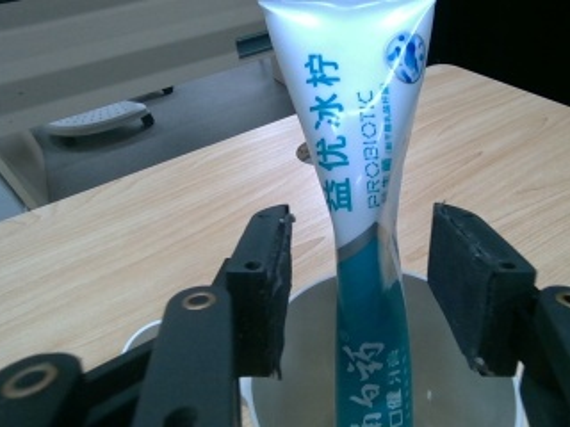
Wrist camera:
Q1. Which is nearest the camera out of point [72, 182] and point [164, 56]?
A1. point [164, 56]

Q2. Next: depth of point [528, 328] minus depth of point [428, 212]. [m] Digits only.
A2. -0.22

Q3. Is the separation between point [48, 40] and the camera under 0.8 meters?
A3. no

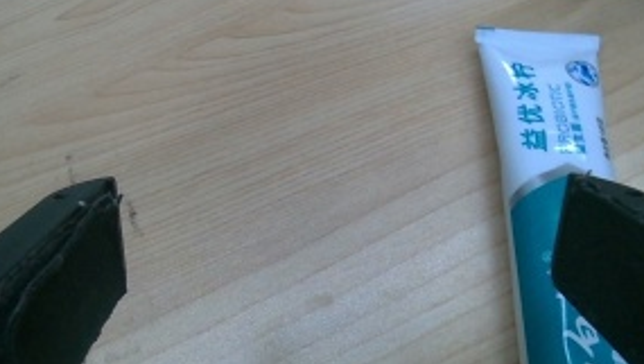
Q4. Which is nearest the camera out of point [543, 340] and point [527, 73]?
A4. point [543, 340]

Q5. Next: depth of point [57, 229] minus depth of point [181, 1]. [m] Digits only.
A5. -0.16

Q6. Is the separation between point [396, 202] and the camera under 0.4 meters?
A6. yes

